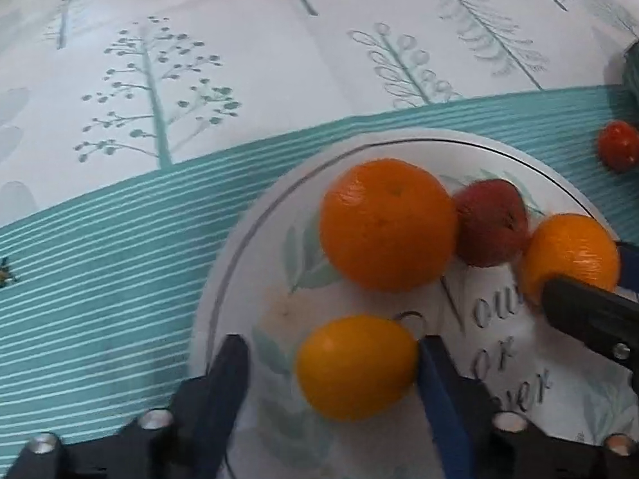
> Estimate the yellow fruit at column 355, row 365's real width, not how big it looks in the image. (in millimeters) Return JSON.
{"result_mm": 35}
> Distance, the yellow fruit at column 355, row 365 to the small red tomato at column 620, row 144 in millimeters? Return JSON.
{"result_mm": 178}
